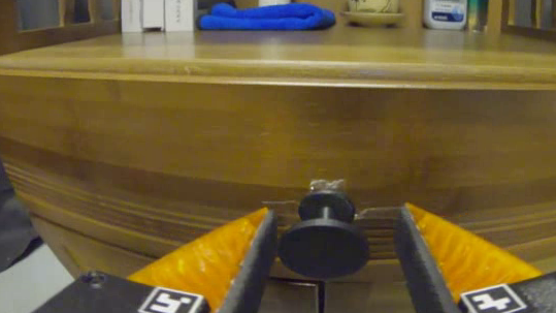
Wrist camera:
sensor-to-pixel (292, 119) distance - 14.8 cm
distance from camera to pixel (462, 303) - 7.2 cm
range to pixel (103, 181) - 19.4 cm
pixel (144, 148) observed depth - 17.4 cm
